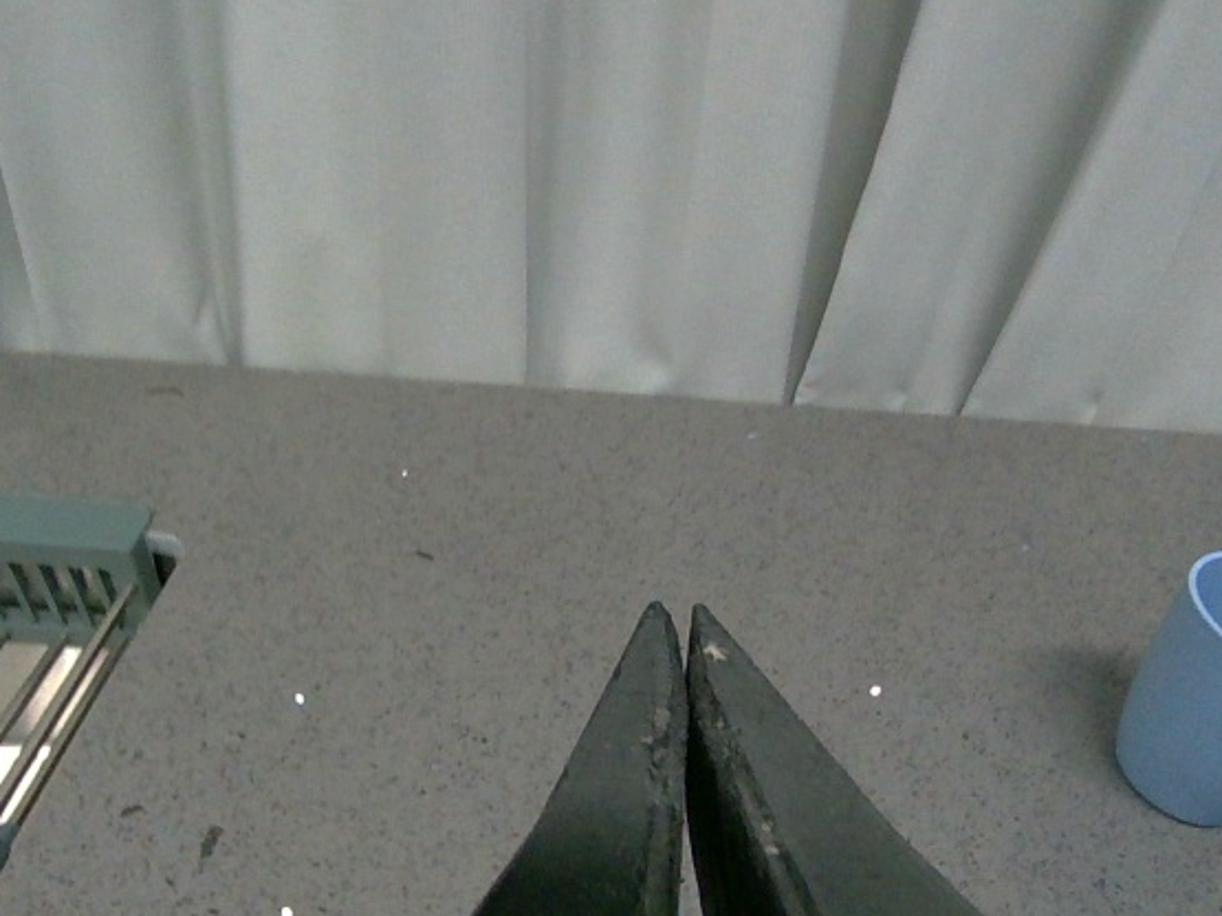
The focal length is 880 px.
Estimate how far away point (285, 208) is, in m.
0.575
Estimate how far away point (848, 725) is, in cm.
39.9
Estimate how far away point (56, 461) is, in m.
0.513
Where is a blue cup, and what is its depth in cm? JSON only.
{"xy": [1214, 685], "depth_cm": 33.8}
